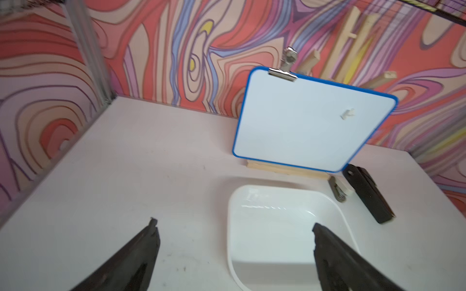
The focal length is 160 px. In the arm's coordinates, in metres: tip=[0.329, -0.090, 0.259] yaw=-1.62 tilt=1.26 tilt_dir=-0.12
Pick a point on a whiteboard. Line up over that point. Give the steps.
Whiteboard: at (293, 129)
Where the gripper would land: (201, 286)
Error right in the picture ≈ 0.162 m
Error up in the picture ≈ 0.247 m
Picture right, in the arm's axes = (cos(yaw), sin(yaw)) = (cos(-1.62), sin(-1.62)) = (-0.049, -0.999)
Picture up, in the arm's axes = (-sin(yaw), cos(yaw)) = (0.999, -0.049)
Move = error right × picture right + error up × picture up = 0.162 × (-0.049, -0.999) + 0.247 × (0.999, -0.049) = (0.239, -0.174) m
Goal = tip + move = (0.329, -0.090) + (0.239, -0.174) = (0.568, -0.264) m
Distance to move = √(0.239² + (-0.174)²) = 0.296 m
Lined up already (within 0.02 m)? 0.296 ≥ 0.02, so no
